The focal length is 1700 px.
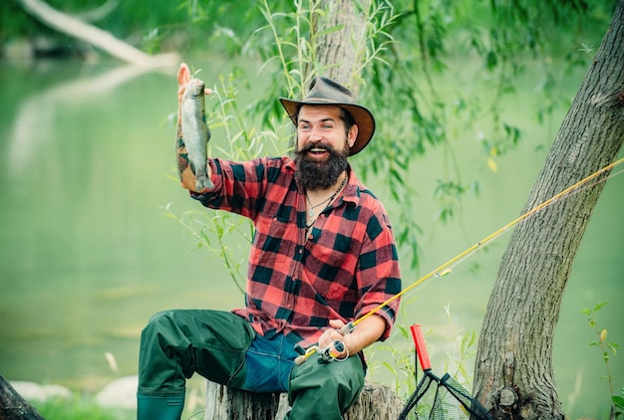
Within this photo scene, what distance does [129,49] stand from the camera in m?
49.1

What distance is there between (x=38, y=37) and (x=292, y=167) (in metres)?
45.0

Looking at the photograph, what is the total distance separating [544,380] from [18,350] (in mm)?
7777

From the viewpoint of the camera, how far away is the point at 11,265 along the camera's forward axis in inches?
692

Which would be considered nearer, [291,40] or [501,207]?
[291,40]

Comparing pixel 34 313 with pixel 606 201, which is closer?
pixel 34 313

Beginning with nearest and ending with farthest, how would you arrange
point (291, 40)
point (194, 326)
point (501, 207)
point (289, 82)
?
point (194, 326)
point (289, 82)
point (291, 40)
point (501, 207)

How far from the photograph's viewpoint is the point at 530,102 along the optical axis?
25.7 metres

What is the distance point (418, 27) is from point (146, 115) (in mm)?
21832

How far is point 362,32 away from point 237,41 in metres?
3.14

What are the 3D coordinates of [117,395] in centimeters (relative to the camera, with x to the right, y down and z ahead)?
(-128, 122, 1116)

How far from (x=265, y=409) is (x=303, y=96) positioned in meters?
1.66

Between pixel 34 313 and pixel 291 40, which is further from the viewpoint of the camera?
pixel 34 313

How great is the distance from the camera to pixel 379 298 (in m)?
5.53

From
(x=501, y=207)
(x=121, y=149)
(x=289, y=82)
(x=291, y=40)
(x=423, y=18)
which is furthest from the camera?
(x=121, y=149)

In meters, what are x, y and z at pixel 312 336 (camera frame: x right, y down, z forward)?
(0.00, 0.43, 5.73)

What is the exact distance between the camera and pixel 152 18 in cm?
4022

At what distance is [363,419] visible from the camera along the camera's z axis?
6.12 meters

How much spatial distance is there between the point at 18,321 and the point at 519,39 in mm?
5579

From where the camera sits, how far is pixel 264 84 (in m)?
17.5

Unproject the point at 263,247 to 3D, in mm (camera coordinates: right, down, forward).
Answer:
(-168, 130, 5910)

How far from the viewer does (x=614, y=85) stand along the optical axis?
20.0 ft

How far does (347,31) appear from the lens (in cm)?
761
